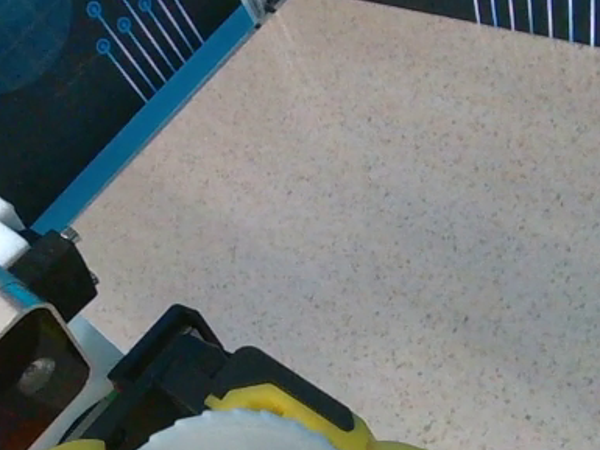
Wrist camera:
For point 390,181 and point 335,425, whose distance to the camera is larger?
point 390,181
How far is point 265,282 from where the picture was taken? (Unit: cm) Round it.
54 centimetres
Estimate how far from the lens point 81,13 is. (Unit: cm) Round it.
68 centimetres
